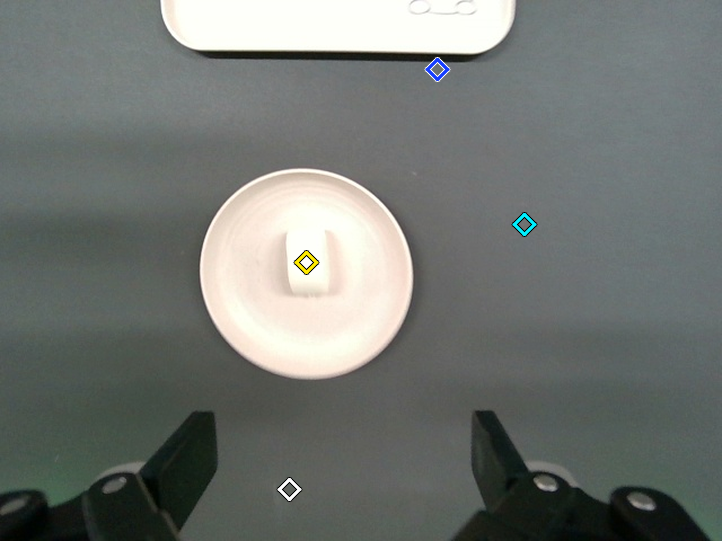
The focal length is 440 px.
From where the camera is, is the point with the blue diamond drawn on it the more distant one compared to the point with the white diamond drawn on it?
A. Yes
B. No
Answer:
B.
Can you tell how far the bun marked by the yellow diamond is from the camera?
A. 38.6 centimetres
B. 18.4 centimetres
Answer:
A.
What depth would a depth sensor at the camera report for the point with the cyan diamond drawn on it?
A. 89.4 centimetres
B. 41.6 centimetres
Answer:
B.
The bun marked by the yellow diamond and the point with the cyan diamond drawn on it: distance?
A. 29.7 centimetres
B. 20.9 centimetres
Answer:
B.
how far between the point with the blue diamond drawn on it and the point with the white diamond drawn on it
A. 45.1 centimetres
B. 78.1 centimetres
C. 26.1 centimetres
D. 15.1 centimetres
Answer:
A.
